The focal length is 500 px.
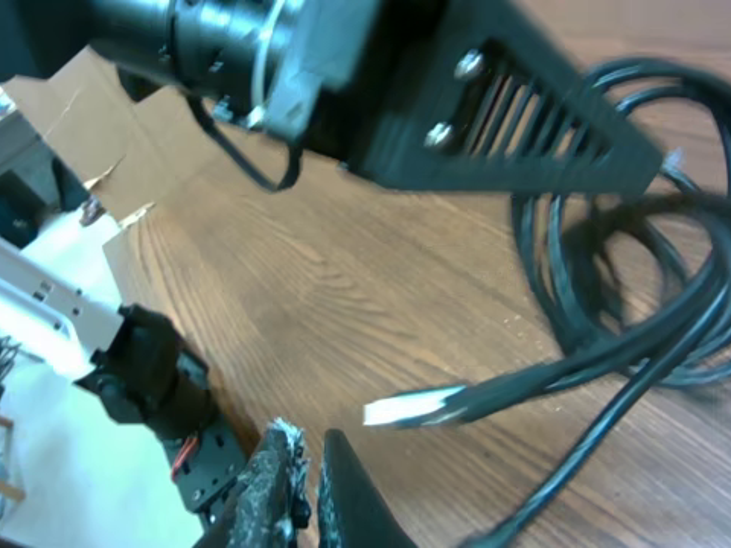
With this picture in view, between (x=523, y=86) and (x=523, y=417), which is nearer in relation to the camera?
(x=523, y=86)

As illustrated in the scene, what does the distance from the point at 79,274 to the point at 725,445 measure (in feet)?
8.660

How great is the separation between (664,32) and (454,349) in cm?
54.2

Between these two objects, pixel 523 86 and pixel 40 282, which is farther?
pixel 40 282

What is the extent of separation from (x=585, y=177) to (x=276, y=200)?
2.190 feet

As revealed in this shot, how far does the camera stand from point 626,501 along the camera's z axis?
35.6 cm

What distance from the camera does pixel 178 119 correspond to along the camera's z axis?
0.895m

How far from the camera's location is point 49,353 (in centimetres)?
36.9

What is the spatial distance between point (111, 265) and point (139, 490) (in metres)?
0.924

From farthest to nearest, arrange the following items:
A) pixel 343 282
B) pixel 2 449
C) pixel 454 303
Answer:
1. pixel 2 449
2. pixel 343 282
3. pixel 454 303

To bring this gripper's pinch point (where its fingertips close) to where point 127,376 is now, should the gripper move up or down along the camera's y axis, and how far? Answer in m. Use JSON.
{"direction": "down", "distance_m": 0.051}

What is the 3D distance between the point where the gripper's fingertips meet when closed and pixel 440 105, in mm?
101

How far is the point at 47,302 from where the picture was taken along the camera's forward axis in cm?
36.0

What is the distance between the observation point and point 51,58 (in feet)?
0.555

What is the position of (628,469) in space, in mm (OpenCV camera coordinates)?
(185, 139, 368)

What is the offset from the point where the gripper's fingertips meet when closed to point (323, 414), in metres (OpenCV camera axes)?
(-0.032, 0.103, 0.388)

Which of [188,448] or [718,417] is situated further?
[188,448]

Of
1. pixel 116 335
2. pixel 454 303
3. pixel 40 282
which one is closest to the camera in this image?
pixel 40 282

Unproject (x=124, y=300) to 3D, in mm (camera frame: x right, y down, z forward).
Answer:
(-380, 42, 743)

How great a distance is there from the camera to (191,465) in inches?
17.93

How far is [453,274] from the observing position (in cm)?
54.8

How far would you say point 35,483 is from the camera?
160.2 cm

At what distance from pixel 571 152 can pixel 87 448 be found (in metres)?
1.908

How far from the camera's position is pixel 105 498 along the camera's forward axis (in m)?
1.456

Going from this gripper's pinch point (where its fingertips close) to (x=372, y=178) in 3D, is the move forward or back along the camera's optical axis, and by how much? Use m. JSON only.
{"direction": "forward", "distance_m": 0.055}

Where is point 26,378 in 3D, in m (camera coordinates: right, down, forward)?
(-1.489, 0.459, 2.026)

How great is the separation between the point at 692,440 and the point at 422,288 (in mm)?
266
